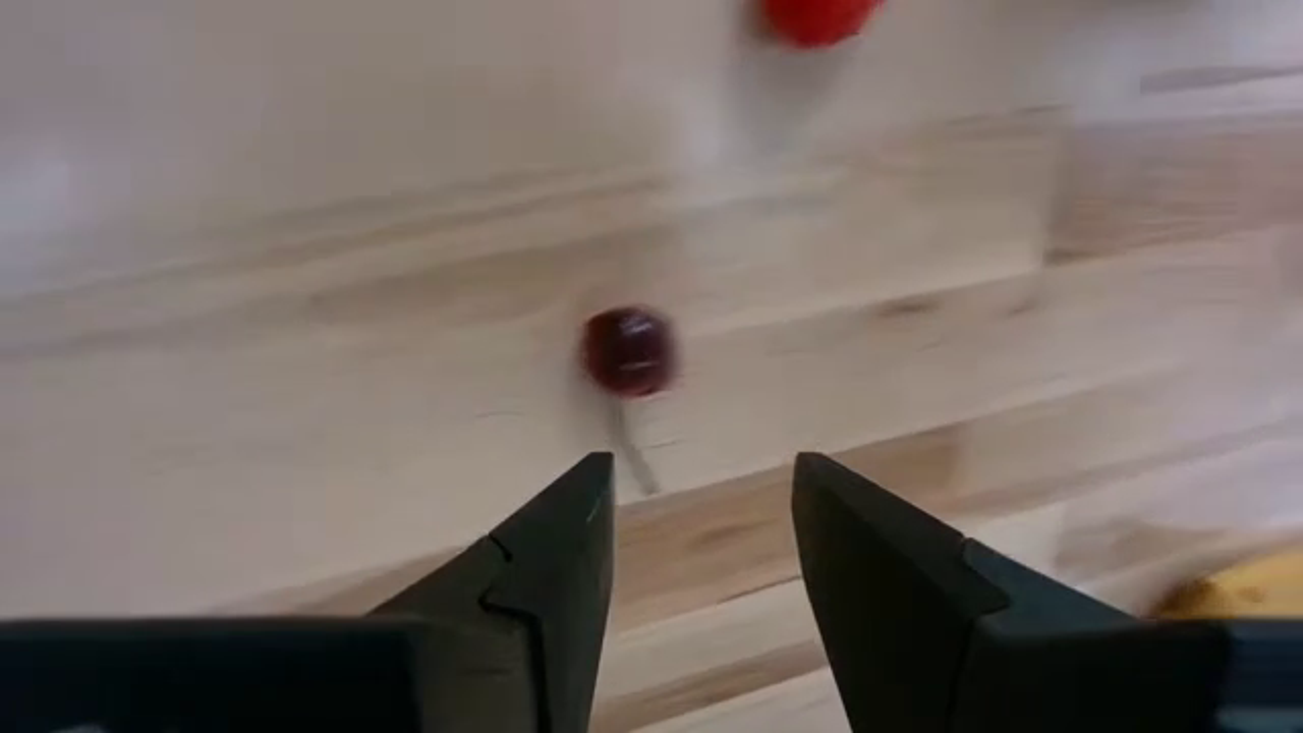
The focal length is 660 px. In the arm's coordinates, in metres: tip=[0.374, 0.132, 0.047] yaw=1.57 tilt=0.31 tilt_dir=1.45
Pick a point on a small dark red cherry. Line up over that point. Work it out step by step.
Small dark red cherry: pixel (626, 347)
Where the gripper would land: (645, 392)
Gap right in the image ~ -0.004 m
Gap up in the image ~ 0.011 m
Image right, in the arm's axes = (cos(yaw), sin(yaw)) = (cos(1.57), sin(1.57)) = (0.001, 1.000)
Image up, in the arm's axes = (-sin(yaw), cos(yaw)) = (-1.000, 0.001)
Move = gap right * image right + gap up * image up = -0.004 * (0.001, 1.000) + 0.011 * (-1.000, 0.001) = (-0.011, -0.004) m
New position = tip + move = (0.374, 0.132) + (-0.011, -0.004) = (0.363, 0.128) m
Length of the move = sqrt((-0.011)**2 + (-0.004)**2) = 0.012 m
Lined up before moving (within 0.02 m)? 0.012 < 0.02, so yes
